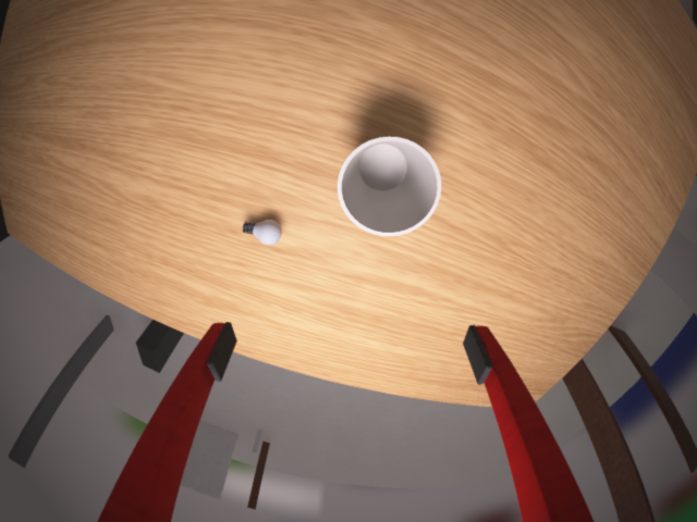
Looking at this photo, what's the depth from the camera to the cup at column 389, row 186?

~0.289 m

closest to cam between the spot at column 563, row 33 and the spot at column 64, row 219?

The spot at column 563, row 33

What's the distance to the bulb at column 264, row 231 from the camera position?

~0.297 m

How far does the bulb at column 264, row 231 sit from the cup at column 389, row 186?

~0.143 m

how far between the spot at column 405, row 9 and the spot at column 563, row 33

~0.190 m

